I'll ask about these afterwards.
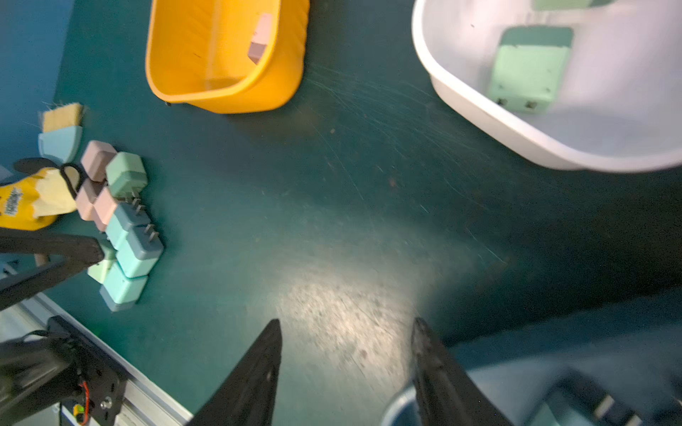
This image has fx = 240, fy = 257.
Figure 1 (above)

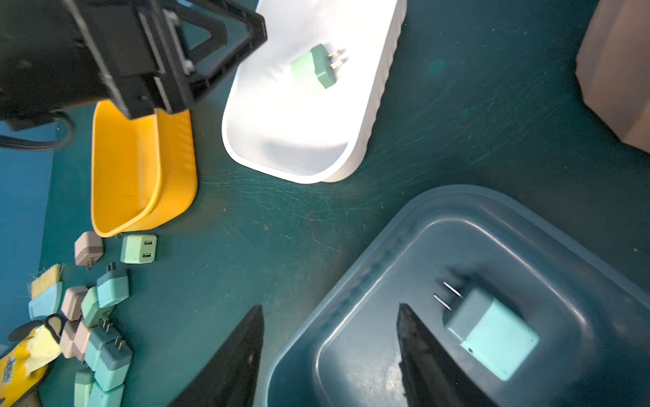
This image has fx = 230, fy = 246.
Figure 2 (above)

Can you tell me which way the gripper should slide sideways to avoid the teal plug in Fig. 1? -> Right.
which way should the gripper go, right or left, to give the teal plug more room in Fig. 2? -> Left.
